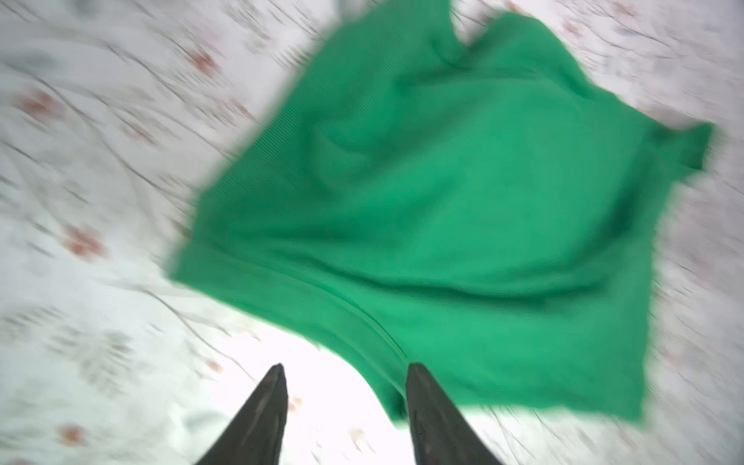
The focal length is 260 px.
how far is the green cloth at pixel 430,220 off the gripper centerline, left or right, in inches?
2.4 in to the right

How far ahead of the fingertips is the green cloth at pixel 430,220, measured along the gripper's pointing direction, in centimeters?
11.8 cm

